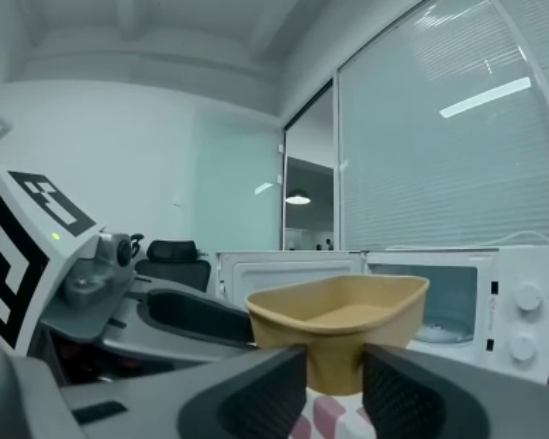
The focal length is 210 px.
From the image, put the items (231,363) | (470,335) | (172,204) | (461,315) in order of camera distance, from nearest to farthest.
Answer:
1. (231,363)
2. (470,335)
3. (461,315)
4. (172,204)

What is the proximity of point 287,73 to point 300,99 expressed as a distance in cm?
71.2

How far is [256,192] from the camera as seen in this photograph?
2113mm

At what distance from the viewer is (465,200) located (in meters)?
0.552

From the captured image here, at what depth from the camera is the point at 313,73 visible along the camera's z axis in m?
1.721

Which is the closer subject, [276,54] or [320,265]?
[320,265]

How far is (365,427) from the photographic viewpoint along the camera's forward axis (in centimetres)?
19.8

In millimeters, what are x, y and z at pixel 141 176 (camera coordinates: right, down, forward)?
(-1152, -376, 1800)

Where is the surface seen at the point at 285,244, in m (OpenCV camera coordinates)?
(0.099, 0.241, 2.106)

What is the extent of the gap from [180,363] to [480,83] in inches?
41.79

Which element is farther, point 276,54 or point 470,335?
point 276,54

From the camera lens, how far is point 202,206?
191.8cm

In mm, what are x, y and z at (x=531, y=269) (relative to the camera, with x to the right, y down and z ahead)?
(337, 59, 148)

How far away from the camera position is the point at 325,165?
8.073ft

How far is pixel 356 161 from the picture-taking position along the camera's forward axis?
3.704 ft

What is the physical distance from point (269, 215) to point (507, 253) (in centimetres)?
197.1

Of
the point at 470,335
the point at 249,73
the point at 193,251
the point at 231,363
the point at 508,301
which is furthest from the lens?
the point at 249,73

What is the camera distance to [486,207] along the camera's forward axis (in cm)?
47.7

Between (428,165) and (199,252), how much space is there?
1589 millimetres

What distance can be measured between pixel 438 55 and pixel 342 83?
74.5 cm

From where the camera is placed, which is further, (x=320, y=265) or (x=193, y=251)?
(x=193, y=251)

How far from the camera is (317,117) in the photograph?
1939mm

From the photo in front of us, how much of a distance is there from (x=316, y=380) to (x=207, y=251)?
6.144 feet
